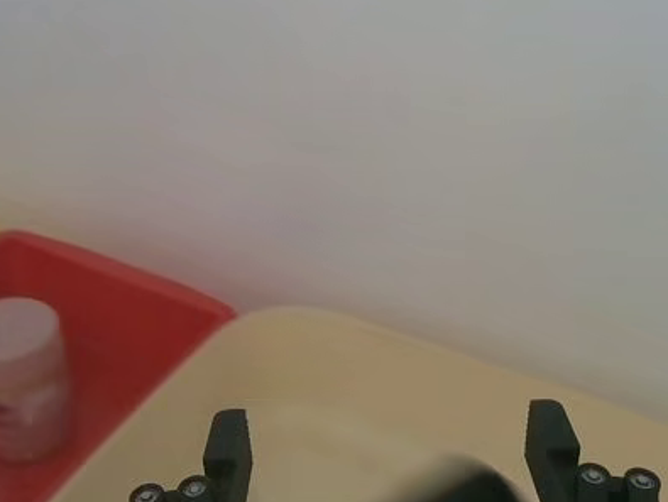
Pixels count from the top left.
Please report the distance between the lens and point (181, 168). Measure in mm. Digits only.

405

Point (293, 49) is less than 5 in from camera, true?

No

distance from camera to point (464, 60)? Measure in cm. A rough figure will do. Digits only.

30

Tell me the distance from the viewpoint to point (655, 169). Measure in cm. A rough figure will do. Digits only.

29

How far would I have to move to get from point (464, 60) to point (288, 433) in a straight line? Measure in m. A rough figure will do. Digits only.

0.22

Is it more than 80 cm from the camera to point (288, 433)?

No

